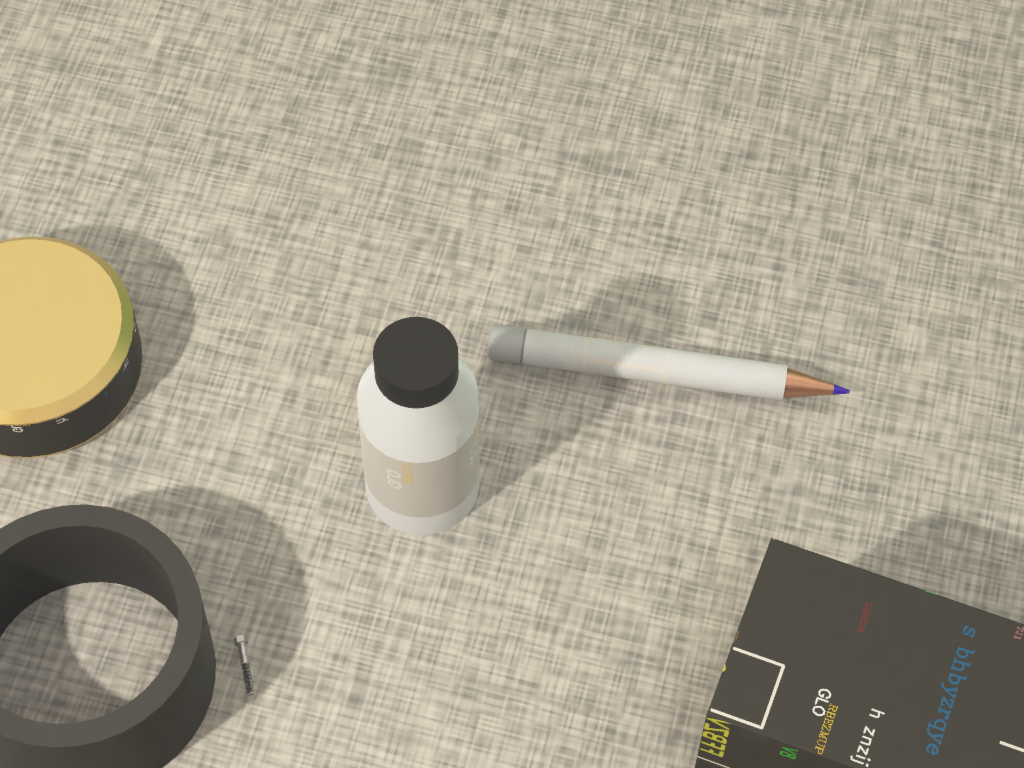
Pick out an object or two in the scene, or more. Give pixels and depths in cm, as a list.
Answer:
- bolt (244, 662): 85.7 cm
- bottle (419, 428): 82.3 cm

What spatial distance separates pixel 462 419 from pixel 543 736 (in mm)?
121

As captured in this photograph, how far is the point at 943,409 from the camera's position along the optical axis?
918 mm

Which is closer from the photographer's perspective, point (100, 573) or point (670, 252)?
point (100, 573)

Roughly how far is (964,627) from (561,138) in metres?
0.298

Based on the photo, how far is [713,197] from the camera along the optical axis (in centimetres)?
96.7

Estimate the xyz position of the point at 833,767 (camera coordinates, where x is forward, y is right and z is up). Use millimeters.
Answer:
(773, 107, -128)

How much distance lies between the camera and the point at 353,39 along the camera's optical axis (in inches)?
39.64

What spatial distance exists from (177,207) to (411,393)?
0.202 metres

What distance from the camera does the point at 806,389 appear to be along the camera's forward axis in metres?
0.910

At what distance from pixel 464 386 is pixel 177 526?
0.451 ft

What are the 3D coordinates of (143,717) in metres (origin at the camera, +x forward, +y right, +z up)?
(0.799, -0.127, -0.115)

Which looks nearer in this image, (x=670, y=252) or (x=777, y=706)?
(x=777, y=706)

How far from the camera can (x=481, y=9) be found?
1.016 metres

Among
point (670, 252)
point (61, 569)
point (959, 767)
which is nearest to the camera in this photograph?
point (959, 767)

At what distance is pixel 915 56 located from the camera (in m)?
1.005

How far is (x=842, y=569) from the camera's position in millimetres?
802

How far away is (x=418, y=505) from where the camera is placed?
86.6 cm
